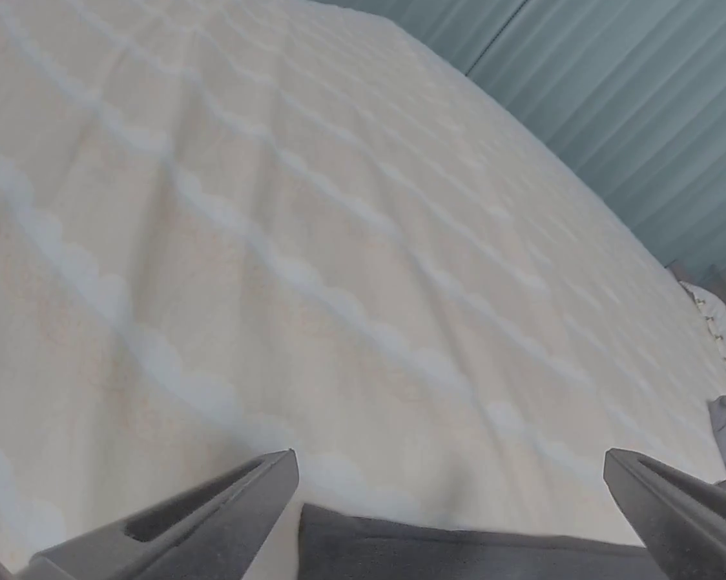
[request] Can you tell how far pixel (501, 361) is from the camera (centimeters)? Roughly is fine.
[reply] About 21 cm
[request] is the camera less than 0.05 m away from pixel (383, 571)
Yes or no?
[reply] No
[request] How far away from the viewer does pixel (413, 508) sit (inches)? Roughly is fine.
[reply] About 5 in
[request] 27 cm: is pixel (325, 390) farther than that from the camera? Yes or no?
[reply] No
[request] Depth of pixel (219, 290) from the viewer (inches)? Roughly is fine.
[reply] About 6 in
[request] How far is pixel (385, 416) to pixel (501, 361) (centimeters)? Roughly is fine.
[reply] About 10 cm
